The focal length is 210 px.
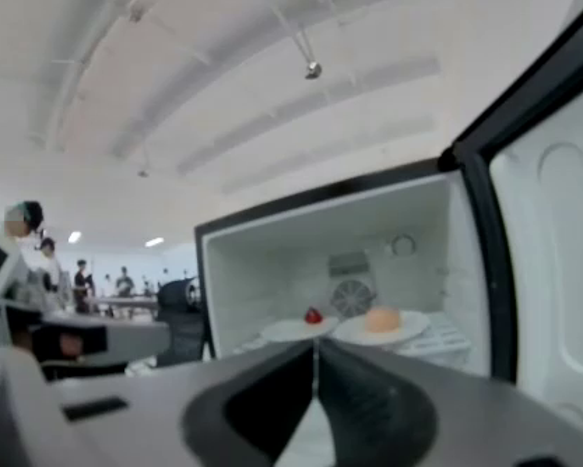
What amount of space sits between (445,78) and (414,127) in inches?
43.80

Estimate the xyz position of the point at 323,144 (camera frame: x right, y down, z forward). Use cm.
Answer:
(56.6, -162.8, 364.7)

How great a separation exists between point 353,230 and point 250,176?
433.2 cm

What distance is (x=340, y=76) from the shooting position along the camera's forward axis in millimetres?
2442

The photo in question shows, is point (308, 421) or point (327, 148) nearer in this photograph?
point (308, 421)

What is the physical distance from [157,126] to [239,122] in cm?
129.4

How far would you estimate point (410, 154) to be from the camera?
136.05 inches

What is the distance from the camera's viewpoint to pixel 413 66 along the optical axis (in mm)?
2180

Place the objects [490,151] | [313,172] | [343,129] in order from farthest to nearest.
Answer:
[313,172] > [343,129] > [490,151]

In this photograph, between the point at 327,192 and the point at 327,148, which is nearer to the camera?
the point at 327,192

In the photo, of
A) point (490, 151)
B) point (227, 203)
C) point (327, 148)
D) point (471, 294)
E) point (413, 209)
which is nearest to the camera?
point (490, 151)

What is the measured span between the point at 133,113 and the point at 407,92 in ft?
13.621

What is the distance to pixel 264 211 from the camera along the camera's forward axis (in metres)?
0.289

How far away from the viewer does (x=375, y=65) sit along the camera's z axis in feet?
7.339

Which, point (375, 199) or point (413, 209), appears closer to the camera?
point (375, 199)

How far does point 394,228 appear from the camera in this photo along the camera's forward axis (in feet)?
1.242

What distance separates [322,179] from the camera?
4.292 metres

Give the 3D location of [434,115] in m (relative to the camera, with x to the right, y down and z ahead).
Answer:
(2.417, -2.084, 2.884)

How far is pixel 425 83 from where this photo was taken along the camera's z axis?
2.407 meters

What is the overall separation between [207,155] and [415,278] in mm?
4086

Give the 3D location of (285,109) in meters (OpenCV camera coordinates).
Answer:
(-0.114, -1.898, 2.980)

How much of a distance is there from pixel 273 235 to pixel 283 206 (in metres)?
0.088

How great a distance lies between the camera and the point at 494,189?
11.7 cm
